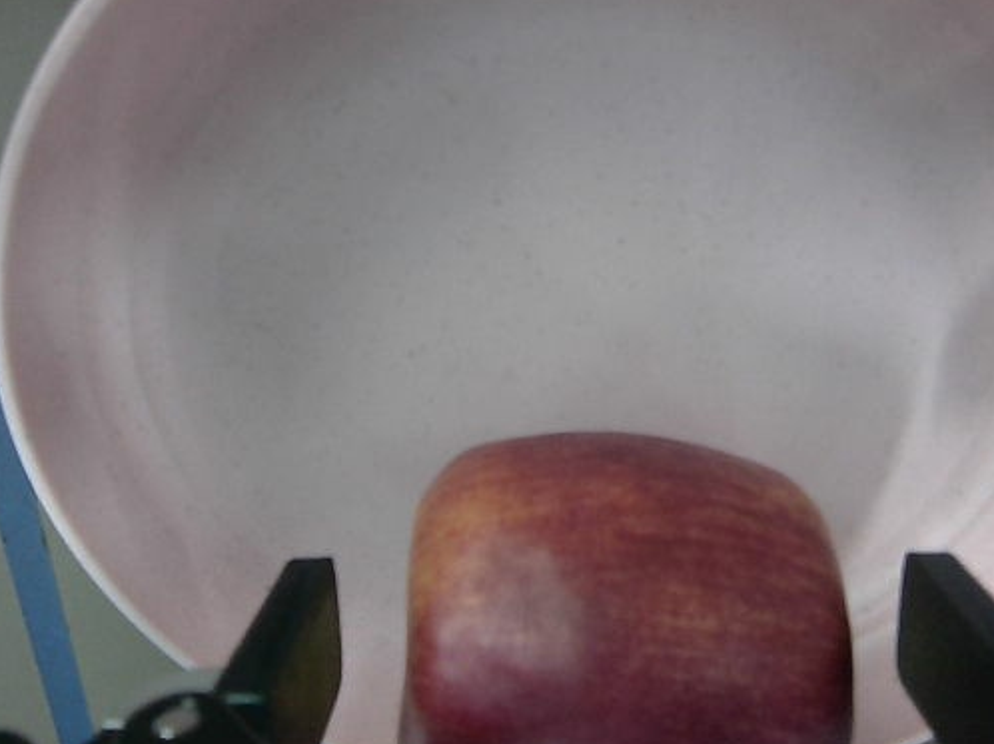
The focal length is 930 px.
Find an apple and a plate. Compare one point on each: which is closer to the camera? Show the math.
Apple: at (633, 645), depth ≈ 11.8 cm
Plate: at (398, 170), depth ≈ 15.1 cm
Compare the depths: 11.8 < 15.1
Closer: apple
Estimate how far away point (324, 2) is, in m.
0.132
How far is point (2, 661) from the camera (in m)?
0.225
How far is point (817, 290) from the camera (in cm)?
16.1
